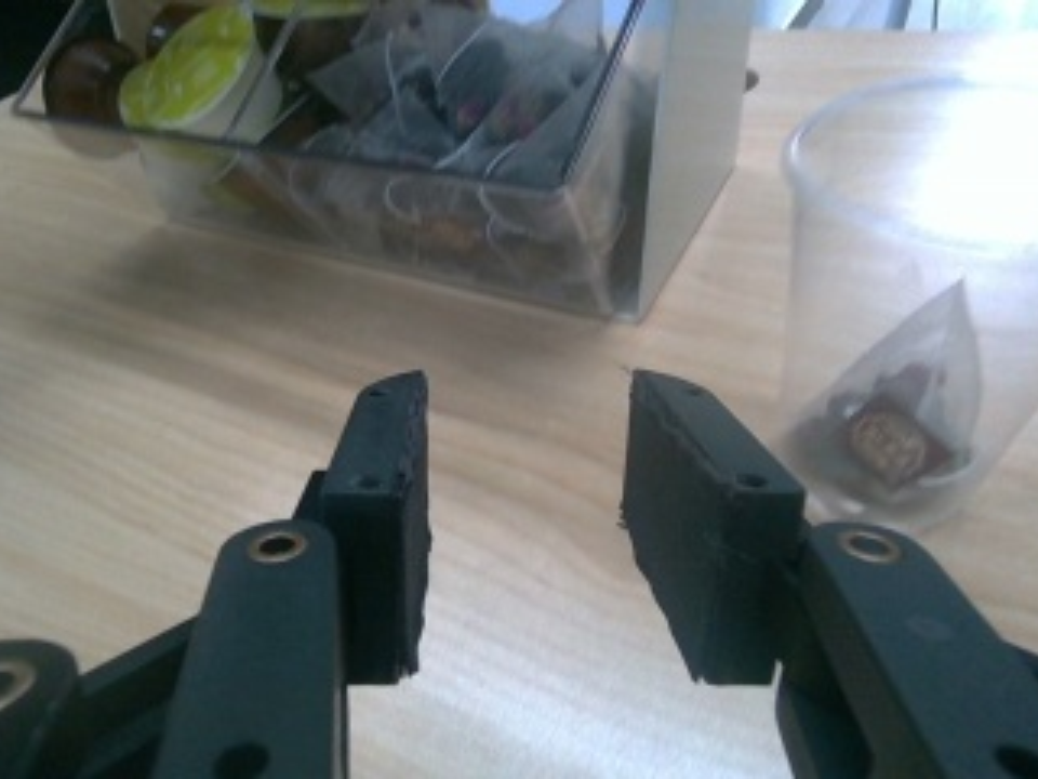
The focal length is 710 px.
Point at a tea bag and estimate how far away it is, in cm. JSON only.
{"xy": [883, 430], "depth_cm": 16.2}
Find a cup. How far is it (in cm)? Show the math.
Position in the image: (974, 186)
Edge pixels: (962, 509), (972, 84)
Span in pixels = √((972 − 962)² + (509 − 84)²) = 425 px
Actual span ≈ 9.9 cm
Depth = focal length × actual span / span in pixels = 710 × 9.9 / 425 = 16.5 cm
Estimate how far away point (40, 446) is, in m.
0.26
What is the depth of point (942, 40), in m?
0.39
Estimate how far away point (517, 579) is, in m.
0.19
